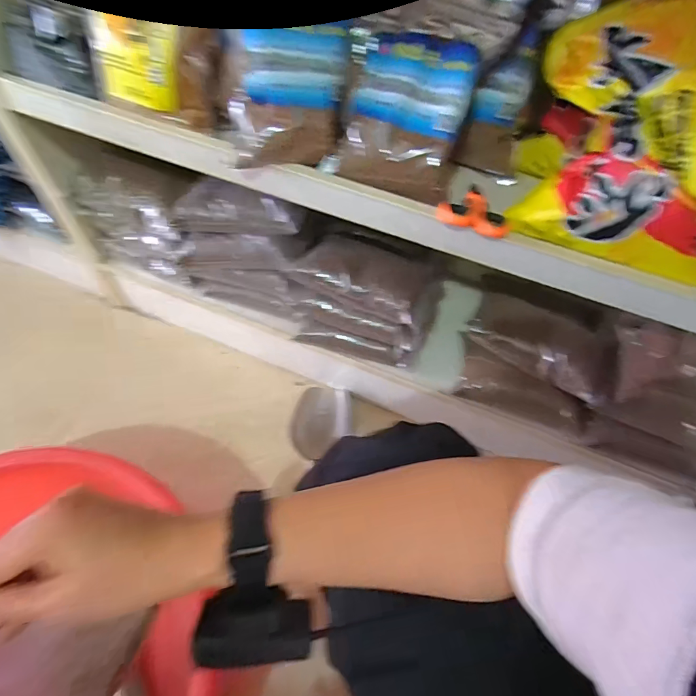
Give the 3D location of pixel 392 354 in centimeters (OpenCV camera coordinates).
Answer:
(7.9, 1.2, 72.1)

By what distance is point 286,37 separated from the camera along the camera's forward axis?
43.2 centimetres

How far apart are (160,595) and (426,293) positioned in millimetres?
583

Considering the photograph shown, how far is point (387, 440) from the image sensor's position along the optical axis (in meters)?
0.352

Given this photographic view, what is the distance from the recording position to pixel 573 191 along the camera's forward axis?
16.36 inches

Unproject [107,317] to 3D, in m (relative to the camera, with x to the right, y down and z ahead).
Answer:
(-0.649, -0.083, 1.088)

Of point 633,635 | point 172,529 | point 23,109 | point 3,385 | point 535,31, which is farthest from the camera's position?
point 3,385

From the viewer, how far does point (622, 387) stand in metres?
0.615

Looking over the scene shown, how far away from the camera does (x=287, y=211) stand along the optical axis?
61.5 cm

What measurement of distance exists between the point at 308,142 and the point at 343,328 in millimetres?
323

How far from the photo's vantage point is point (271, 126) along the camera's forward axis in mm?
477

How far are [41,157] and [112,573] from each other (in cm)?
73.1

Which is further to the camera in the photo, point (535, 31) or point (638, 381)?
point (638, 381)

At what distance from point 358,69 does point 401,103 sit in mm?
65

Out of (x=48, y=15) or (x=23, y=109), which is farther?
(x=23, y=109)

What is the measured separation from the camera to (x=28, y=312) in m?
1.068

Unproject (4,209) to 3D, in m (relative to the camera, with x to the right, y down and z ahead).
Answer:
(-0.740, -0.298, 0.871)

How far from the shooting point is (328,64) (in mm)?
451

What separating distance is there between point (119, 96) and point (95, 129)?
0.304ft

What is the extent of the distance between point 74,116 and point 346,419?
25.96 inches

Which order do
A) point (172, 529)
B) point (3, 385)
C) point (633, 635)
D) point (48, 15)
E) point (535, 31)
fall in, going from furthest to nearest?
point (3, 385) > point (48, 15) > point (535, 31) > point (172, 529) > point (633, 635)

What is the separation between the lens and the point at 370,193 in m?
0.500

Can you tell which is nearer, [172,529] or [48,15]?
[172,529]
